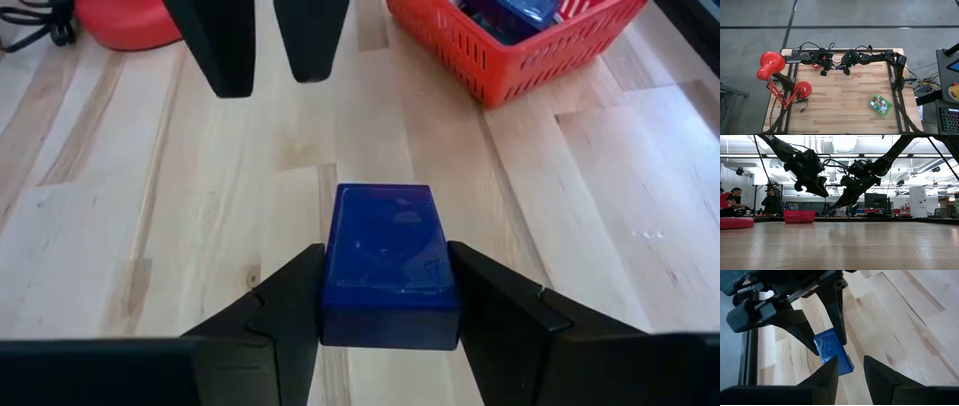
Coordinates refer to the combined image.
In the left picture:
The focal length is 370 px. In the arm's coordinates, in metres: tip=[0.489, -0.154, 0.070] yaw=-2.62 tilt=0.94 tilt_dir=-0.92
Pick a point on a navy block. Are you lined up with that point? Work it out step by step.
Navy block: pixel (392, 262)
Spot straight below the gripper: (393, 262)
Gap right in the picture ≈ 0.000 m
Gap up in the picture ≈ -0.006 m
Picture right, in the arm's axes = (cos(yaw), sin(yaw)) = (cos(-2.62), sin(-2.62)) = (-0.867, -0.498)
Picture up, in the arm's axes = (-sin(yaw), cos(yaw)) = (0.498, -0.867)
Move = gap right × picture right + gap up × picture up = 0.000 × (-0.867, -0.498) + (-0.006) × (0.498, -0.867) = (-0.003, 0.005) m
Goal = tip + move = (0.489, -0.154) + (-0.003, 0.005) = (0.486, -0.149) m
Length of the move = √((-0.003)² + 0.005²) = 0.006 m
Lined up (within 0.02 m)? 0.006 < 0.02, so yes
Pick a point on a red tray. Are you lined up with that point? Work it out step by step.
Red tray: pixel (529, 62)
Spot straight below the gripper: (393, 262)
Gap right in the picture ≈ 0.075 m
Gap up in the picture ≈ 0.123 m
Picture right, in the arm's axes = (cos(yaw), sin(yaw)) = (cos(-2.62), sin(-2.62)) = (-0.867, -0.498)
Picture up, in the arm's axes = (-sin(yaw), cos(yaw)) = (0.498, -0.867)
Move = gap right × picture right + gap up × picture up = 0.075 × (-0.867, -0.498) + 0.123 × (0.498, -0.867) = (-0.004, -0.144) m
Goal = tip + move = (0.489, -0.154) + (-0.004, -0.144) = (0.485, -0.298) m
Length of the move = √((-0.004)² + (-0.144)²) = 0.144 m
Lined up (within 0.02 m)? 0.144 ≥ 0.02, so no
